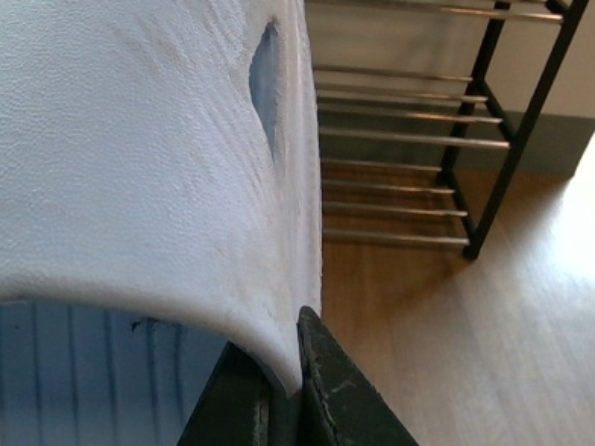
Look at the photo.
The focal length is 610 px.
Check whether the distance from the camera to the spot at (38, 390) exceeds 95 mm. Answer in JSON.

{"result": true}

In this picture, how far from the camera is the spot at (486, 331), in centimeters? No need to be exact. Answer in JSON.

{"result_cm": 79}

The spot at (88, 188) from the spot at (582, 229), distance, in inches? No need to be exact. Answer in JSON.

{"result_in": 41}

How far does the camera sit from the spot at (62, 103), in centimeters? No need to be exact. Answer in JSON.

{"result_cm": 7}

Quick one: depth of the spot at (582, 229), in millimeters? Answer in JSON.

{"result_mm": 997}

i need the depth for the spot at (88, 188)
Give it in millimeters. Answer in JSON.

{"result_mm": 66}

